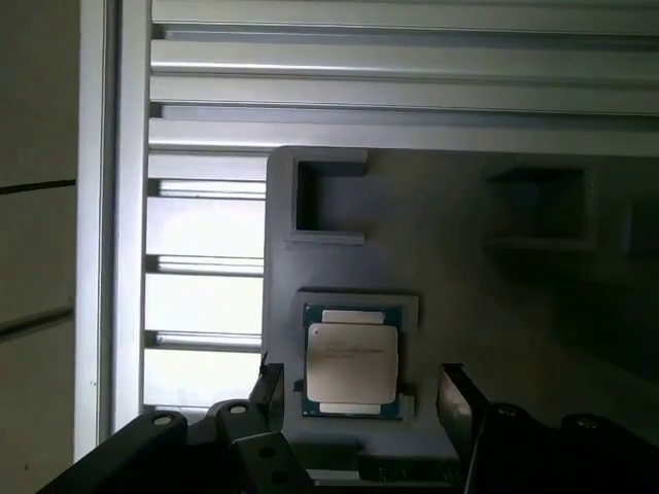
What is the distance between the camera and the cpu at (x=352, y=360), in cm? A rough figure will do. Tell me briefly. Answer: Looking through the camera, the cpu at (x=352, y=360) is about 19 cm away.
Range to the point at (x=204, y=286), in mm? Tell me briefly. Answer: Measured from the camera, the point at (x=204, y=286) is 210 mm away.
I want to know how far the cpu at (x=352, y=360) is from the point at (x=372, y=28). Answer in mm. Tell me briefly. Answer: Taking depth into account, the cpu at (x=352, y=360) and the point at (x=372, y=28) are 165 mm apart.
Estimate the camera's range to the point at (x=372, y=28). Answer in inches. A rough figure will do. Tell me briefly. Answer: Measured from the camera, the point at (x=372, y=28) is 8 in away.
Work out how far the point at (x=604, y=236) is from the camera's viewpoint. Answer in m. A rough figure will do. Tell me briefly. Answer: The z-distance from the camera to the point at (x=604, y=236) is 0.20 m.
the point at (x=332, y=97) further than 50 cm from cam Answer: no
